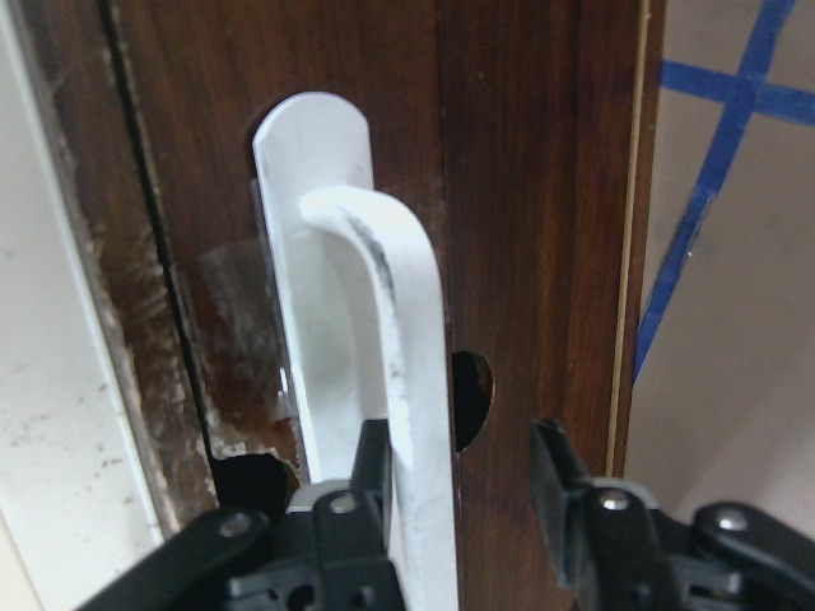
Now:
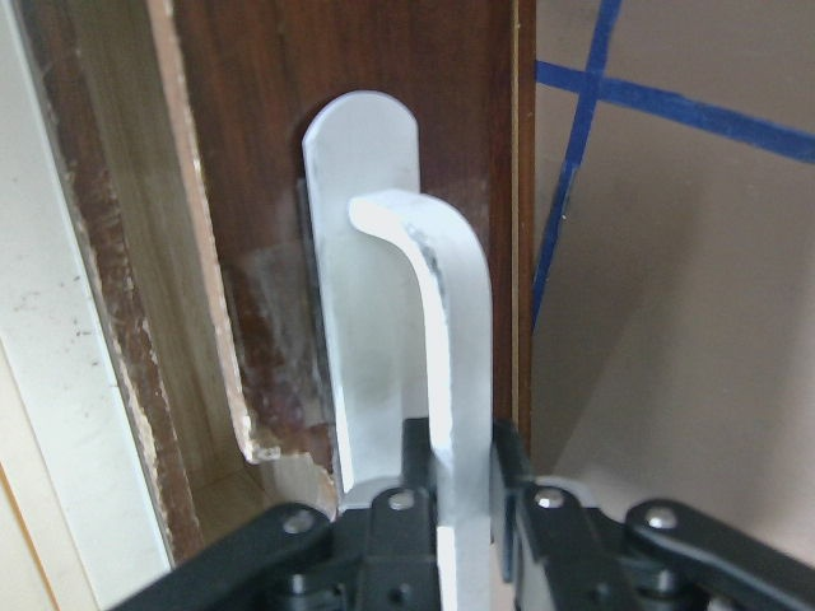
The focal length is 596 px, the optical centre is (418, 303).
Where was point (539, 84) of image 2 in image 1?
[665, 90]
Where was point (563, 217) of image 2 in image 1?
[688, 253]
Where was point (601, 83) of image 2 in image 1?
[760, 91]
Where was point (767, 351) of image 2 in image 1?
out of view
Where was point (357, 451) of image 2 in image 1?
moved
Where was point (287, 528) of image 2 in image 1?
on the gripper
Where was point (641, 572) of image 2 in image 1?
on the gripper
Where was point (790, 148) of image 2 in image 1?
out of view
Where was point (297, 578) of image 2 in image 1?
on the gripper
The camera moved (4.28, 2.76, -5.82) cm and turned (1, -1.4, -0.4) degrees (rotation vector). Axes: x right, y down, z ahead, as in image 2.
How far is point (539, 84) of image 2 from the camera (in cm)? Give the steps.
Same point in image 1: (665, 90)
Lens distortion: small
Without the rotation = (665, 90) rotated by (-1, 1.4, 0.4) degrees = (682, 101)
Parallax in x = 682 − 539 = 143 px
Pixels from centre = 682 − 418 = 264 px
Depth = (focal length × move right − pixels from centre × move ahead) / parallax = (596 × 4.28 − 264 × (-5.82)) / 143 = (2550.88 − (-1536.48)) / 143 = 4087.36 / 143 = 28.6 cm
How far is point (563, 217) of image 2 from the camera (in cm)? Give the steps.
Same point in image 1: (688, 253)
Lens distortion: small
Without the rotation = (688, 253) rotated by (-1, 1.4, 0.4) degrees = (706, 265)
Parallax in x = 706 − 563 = 143 px
Pixels from centre = 706 − 418 = 288 px
Depth = (focal length × move right − pixels from centre × move ahead) / parallax = (596 × 4.28 − 288 × (-5.82)) / 143 = (2550.88 − (-1676.16)) / 143 = 4227.04 / 143 = 29.6 cm
